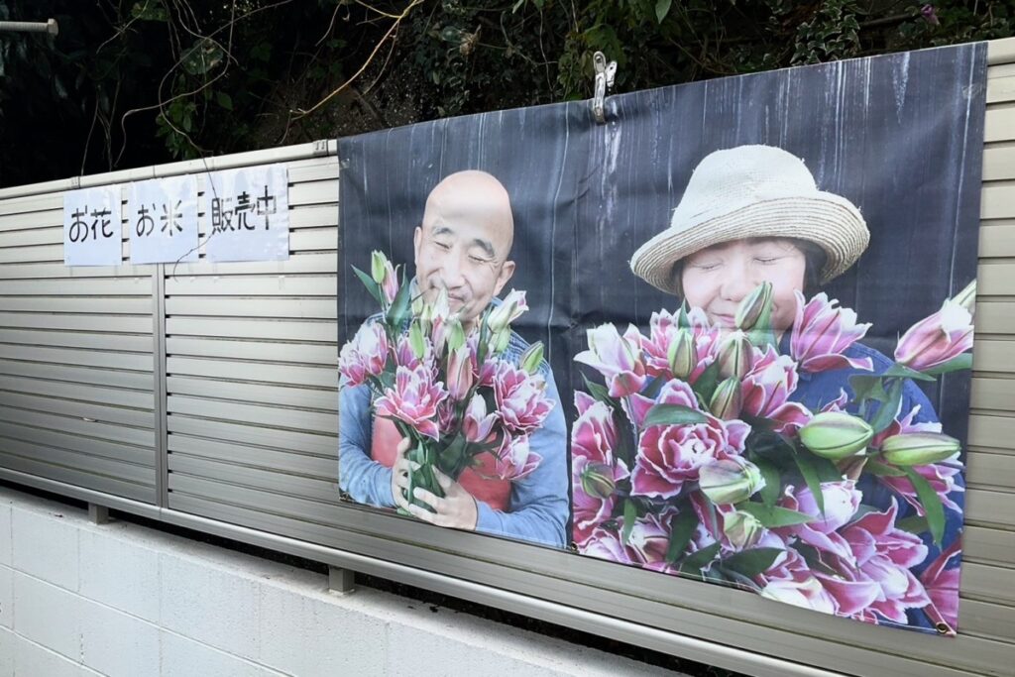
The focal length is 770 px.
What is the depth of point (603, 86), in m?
2.28
